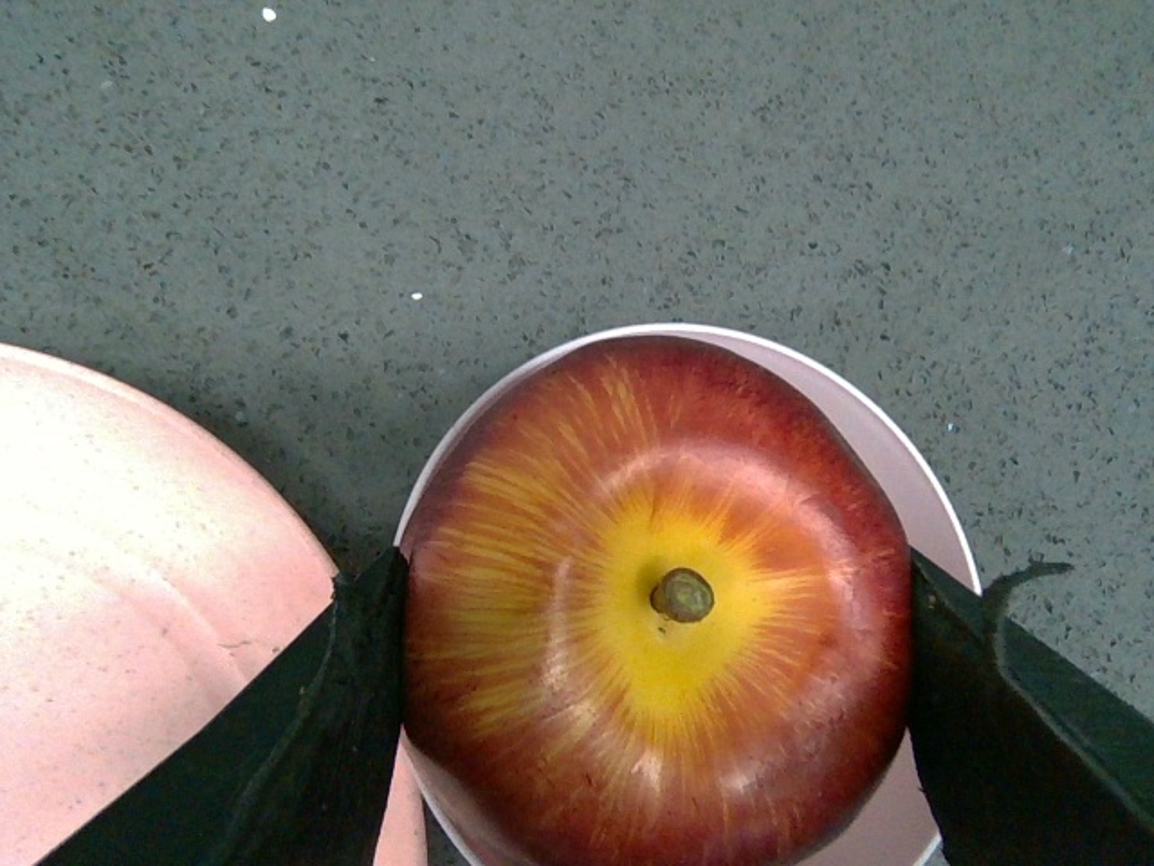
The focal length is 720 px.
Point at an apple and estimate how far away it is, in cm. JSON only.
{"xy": [659, 614], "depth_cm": 8.5}
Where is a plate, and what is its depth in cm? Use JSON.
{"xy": [163, 572], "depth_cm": 15.4}
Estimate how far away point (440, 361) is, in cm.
19.2
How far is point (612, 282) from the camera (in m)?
0.209
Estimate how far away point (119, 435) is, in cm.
14.8
